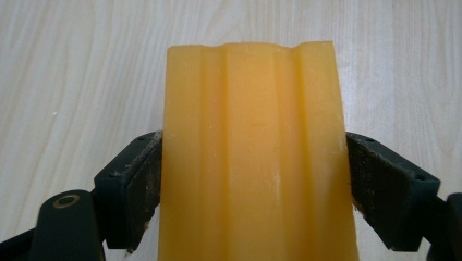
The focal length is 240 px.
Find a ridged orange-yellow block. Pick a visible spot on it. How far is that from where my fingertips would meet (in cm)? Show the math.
Where the fingertips would meet: pixel (251, 146), depth ≈ 11.4 cm
Ridged orange-yellow block: pixel (255, 204), depth ≈ 7.3 cm
Forward = object depth - fingertip depth = 7.3 - 11.4 = -4.1 cm
Right of the fingertips ≈ -0.2 cm
Down from the fingertips ≈ 1.6 cm
Straight-line distance = √(forward² + right² + down²) = √((-4.1)² + (-0.2)² + 1.6²) = 4.4 cm
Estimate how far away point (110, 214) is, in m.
0.066
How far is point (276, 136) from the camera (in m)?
0.084
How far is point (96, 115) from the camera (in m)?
0.187
